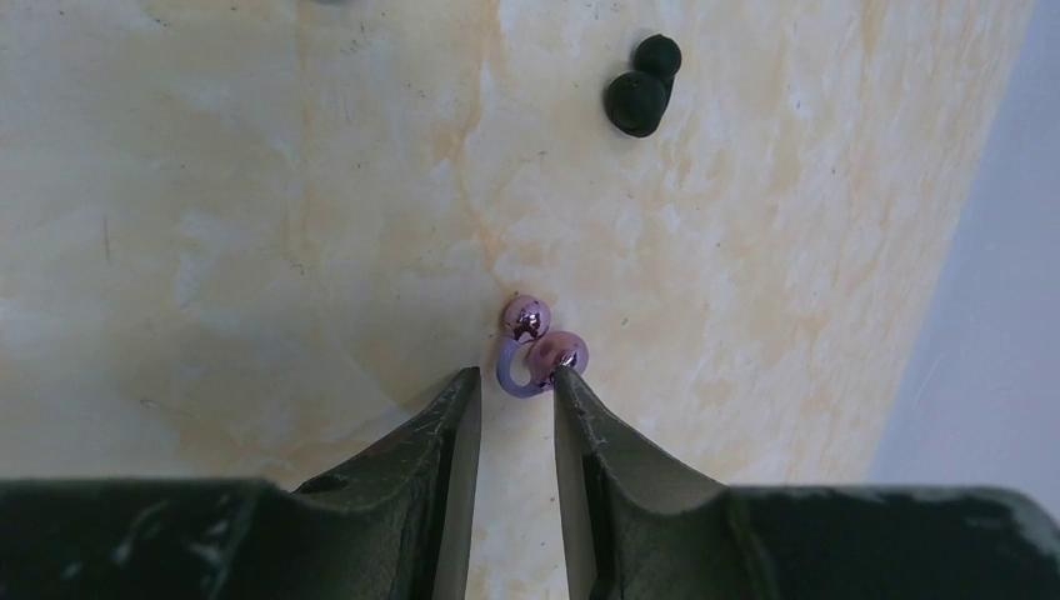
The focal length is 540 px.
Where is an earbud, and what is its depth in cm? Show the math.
Position in the image: (558, 349)
Endpoints: (500, 384), (552, 331)
Size in pixels = √((552 - 500)² + (384 - 331)²) = 74 px
True size ≈ 2.2 cm
Distance = focal length · true size / size in pixels = 540 · 2.2 / 74 = 16.1 cm
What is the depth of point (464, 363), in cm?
14.9
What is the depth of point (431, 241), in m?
0.13
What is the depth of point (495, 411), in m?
0.16
